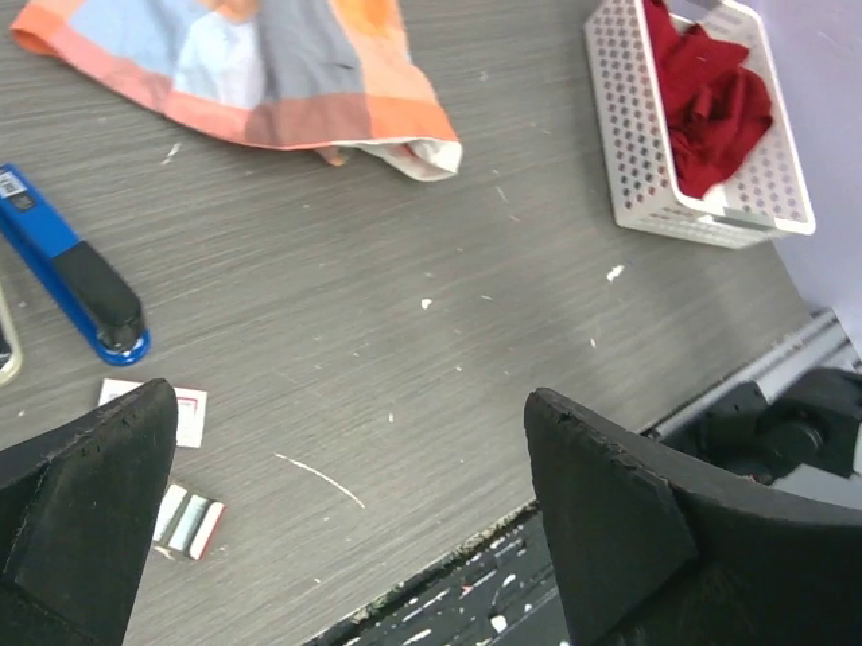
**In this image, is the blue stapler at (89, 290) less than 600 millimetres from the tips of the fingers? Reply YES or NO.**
YES

